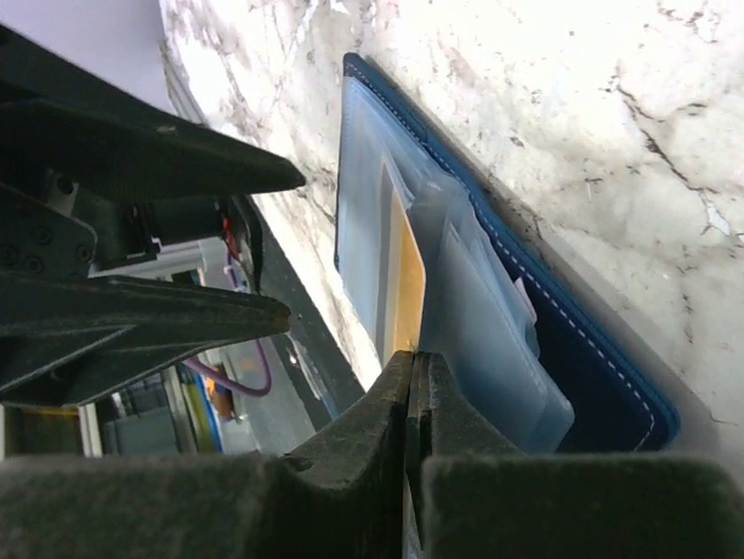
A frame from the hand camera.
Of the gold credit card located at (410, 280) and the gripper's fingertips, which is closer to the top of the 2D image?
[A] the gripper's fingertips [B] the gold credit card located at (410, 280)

B

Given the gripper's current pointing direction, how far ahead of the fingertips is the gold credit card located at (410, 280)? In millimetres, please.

18 mm

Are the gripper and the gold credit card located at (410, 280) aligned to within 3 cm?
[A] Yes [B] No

A

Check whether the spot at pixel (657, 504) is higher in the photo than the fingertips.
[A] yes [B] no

B

